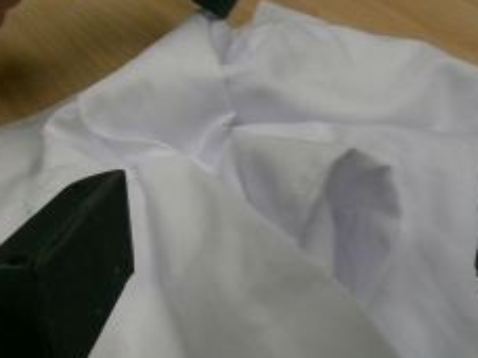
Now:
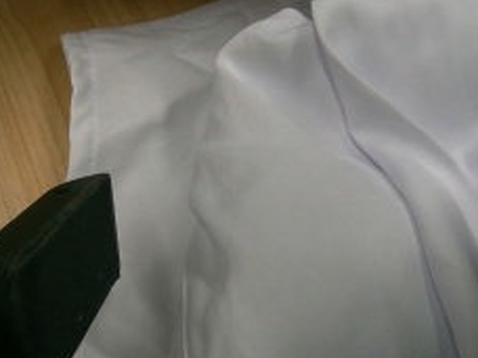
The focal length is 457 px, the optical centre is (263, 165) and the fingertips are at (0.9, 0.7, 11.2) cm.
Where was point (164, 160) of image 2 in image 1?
[25, 195]
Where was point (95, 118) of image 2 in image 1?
out of view
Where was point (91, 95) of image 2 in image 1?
out of view
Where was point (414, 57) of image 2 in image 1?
[142, 112]
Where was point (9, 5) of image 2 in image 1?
out of view
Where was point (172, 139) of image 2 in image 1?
[32, 181]
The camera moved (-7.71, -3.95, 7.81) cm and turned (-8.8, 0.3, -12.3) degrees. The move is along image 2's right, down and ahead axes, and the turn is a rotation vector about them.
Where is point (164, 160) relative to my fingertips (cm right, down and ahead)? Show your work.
Match in image 1: (25, 195)
Lens distortion: small
Without the rotation = (25, 195) rotated by (8.8, -0.3, 12.3) degrees = (26, 73)
Shift in x = 26 - 164 = -138 px
Pixels from centre = 26 - 263 = -237 px
Depth = (focal length * move right - pixels from centre * move ahead) / shift = (457 * (-7.71) - (-237) * 7.81) / (-138) = (-3523.47 - (-1850.97)) / (-138) = -1672.5 / (-138) = 12.1 cm
Right of the camera = (x - centre x) * depth / focal length = (164 - 263) * 12.1 / 457 = -2.6 cm
Down from the camera = (y - centre y) * depth / focal length = (160 - 165) * 12.1 / 457 = -0.1 cm
Offset = (right, down, depth) - fingertips = (-2.6, -0.1, 12.1) - (0.9, 0.7, 11.2) = (-3.5, -0.8, 0.9) cm
If I closed now, would that point be between the fingertips? maybe
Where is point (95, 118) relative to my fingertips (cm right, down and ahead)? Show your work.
Match in image 1: out of view, so can't triangulate
Depth by eye ≈ 13.1 cm
Right of the camera = (x - centre x) * depth / focal length = (95 - 263) * 13.1 / 457 = -4.8 cm
Down from the camera = (y - centre y) * depth / focal length = (118 - 165) * 13.1 / 457 = -1.3 cm
Offset = (right, down, depth) - fingertips = (-4.8, -1.3, 13.1) - (0.9, 0.7, 11.2) = (-5.7, -2.0, 1.9) cm
If I closed now, would that point be between the fingertips? no
